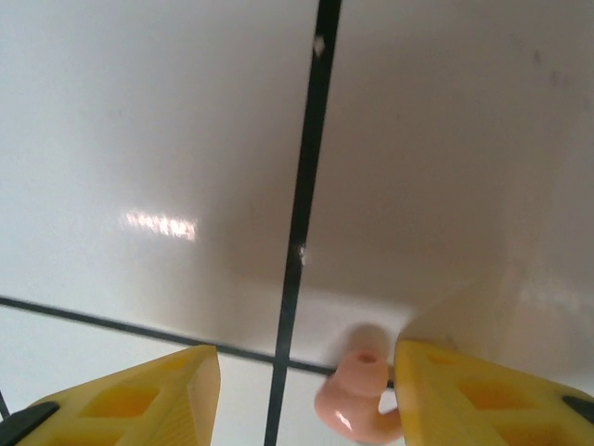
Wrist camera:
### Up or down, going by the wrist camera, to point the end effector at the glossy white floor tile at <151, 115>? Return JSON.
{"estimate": "up"}

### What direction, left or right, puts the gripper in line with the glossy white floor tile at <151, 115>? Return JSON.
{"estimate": "left"}

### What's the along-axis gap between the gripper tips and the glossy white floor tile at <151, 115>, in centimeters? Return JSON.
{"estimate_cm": 0.8}

